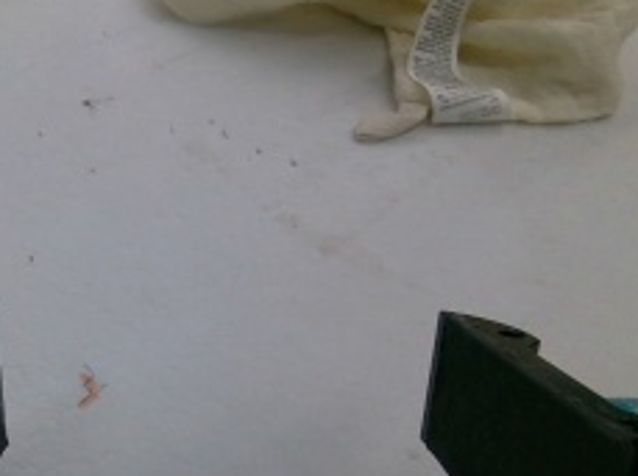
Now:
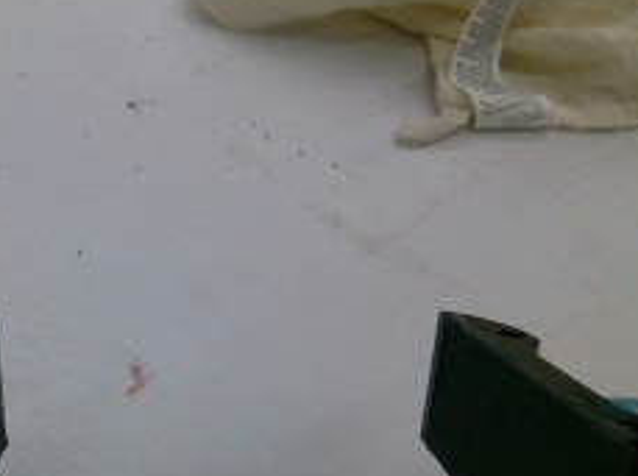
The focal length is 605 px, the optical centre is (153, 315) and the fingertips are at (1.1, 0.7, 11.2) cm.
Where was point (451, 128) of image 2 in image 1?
[409, 123]
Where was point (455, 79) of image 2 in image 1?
[413, 73]
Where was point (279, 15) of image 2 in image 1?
[238, 8]
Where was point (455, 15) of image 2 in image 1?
[413, 7]
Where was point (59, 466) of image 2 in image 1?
out of view
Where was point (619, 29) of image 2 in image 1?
[574, 21]
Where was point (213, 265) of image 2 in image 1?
[168, 269]
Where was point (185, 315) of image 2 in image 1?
[139, 322]
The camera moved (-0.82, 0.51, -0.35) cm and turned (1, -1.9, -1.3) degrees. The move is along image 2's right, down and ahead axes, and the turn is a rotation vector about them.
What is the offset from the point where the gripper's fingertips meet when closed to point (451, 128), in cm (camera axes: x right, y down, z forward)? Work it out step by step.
Match in image 1: (409, 123)
Lens distortion: small, but the shift is too small to rely on once the turn is undone
Depth by eye ≈ 24.5 cm
Right of the camera ≈ 12.2 cm
Down from the camera ≈ -7.7 cm
From the fingertips = (right, down, depth) − fingertips = (12.2, -7.7, 24.5) − (1.1, 0.7, 11.2) = (11.1, -8.4, 13.3) cm
Would closing now pinch that exact spot? no
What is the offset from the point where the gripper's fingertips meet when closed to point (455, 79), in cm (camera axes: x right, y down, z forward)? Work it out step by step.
Match in image 1: (413, 73)
Lens distortion: small, but the shift is too small to rely on once the turn is undone
Depth by eye ≈ 25.1 cm
Right of the camera ≈ 12.7 cm
Down from the camera ≈ -9.9 cm
From the fingertips = (right, down, depth) − fingertips = (12.7, -9.9, 25.1) − (1.1, 0.7, 11.2) = (11.6, -10.6, 13.9) cm
Would closing now pinch that exact spot? no
